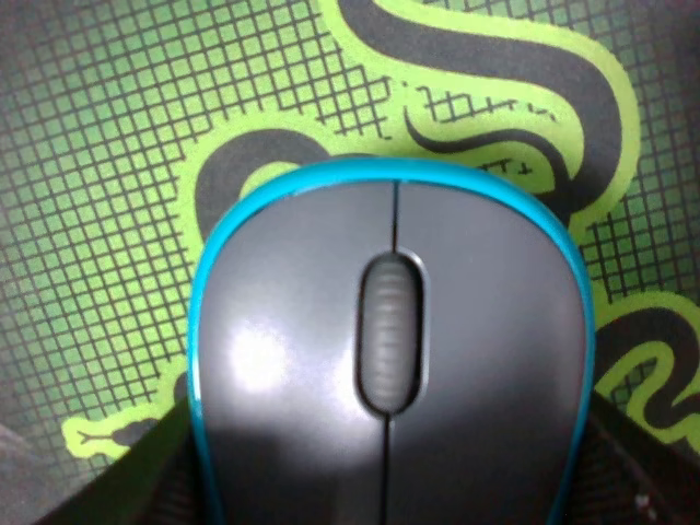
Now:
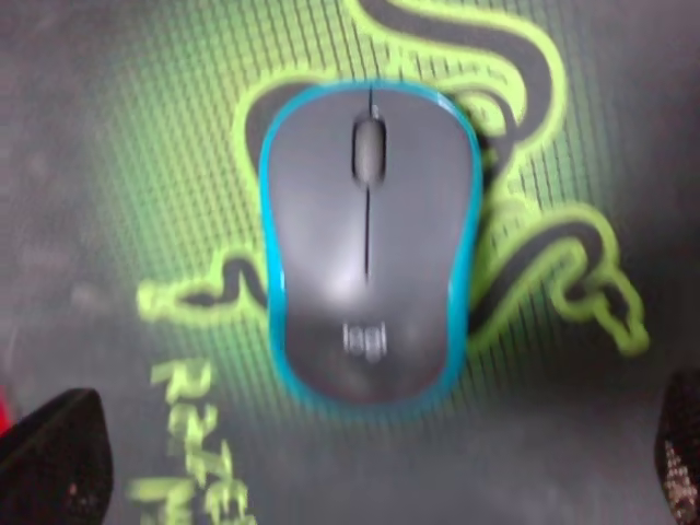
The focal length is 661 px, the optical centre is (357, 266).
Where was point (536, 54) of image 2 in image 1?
[597, 82]
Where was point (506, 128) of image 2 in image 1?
[558, 189]
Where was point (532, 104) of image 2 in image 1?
[593, 154]
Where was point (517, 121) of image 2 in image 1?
[573, 180]
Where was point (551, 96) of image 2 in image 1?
[620, 142]
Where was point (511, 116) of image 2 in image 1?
[564, 172]
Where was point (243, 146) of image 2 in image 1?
[193, 223]
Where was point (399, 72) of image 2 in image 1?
[404, 114]
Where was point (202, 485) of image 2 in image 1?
out of view
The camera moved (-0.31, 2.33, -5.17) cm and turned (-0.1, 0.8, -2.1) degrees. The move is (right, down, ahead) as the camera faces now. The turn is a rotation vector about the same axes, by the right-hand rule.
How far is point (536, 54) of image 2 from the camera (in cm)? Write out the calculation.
Match in image 1: (597, 82)
Lens distortion: small
Without the rotation = (597, 82) rotated by (0.1, -0.8, 2.1) degrees = (593, 90)
Disparity in x = 593 − 536 = 57 px
Pixels from centre = 593 − 357 = 236 px
Depth = (focal length × move right − pixels from centre × move ahead) ÷ disparity = (661 × (-0.31) − 236 × (-5.17)) ÷ 57 = (-204.91 − (-1220.12)) ÷ 57 = 1015.21 ÷ 57 = 17.8 cm
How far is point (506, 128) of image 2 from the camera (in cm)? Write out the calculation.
Match in image 1: (558, 189)
Lens distortion: small
Without the rotation = (558, 189) rotated by (0.1, -0.8, 2.1) degrees = (551, 195)
Disparity in y = 195 − 128 = 67 px
Pixels from centre = 195 − 266 = -71 px
Depth = (focal length × move down − pixels from centre × move ahead) ÷ disparity = (661 × 2.33 − (-71) × (-5.17)) ÷ 67 = (1540.13 − 367.07) ÷ 67 = 1173.06 ÷ 67 = 17.5 cm
